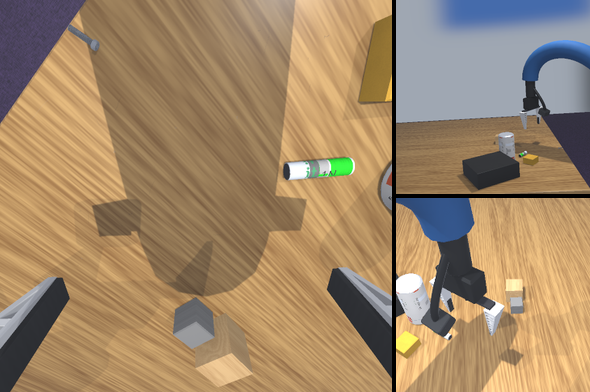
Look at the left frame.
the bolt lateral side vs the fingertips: Left.
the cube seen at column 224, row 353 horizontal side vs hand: Right.
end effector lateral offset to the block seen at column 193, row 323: Left: 0.002 meters.
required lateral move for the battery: Right.
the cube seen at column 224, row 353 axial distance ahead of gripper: 0.071 meters.
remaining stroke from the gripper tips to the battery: 0.095 meters.
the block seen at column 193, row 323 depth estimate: 0.212 meters.
